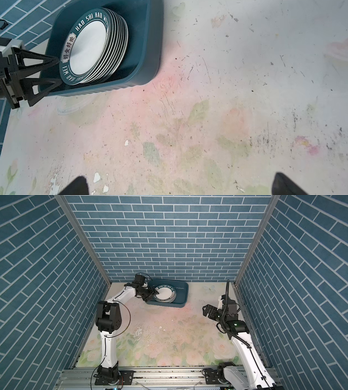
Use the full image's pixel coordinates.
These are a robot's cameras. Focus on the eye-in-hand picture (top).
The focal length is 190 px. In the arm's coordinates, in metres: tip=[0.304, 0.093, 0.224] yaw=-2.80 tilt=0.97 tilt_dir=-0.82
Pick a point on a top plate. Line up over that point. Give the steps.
Top plate: at (88, 47)
Spot straight below the gripper: (250, 167)
Gap right in the image ≈ -0.326 m
Gap up in the image ≈ 0.247 m
Image right, in the arm's axes = (cos(yaw), sin(yaw)) = (cos(-2.80), sin(-2.80)) = (-0.942, -0.335)
Image up, in the arm's axes = (-sin(yaw), cos(yaw)) = (0.335, -0.942)
Move = gap right × image right + gap up × image up = -0.326 × (-0.942, -0.335) + 0.247 × (0.335, -0.942) = (0.390, -0.123) m
Target = tip + move = (0.304, 0.093) + (0.390, -0.123) = (0.694, -0.030) m
Distance to move = √(0.390² + (-0.123)²) = 0.409 m
Lined up already (within 0.02 m)? 0.409 ≥ 0.02, so no
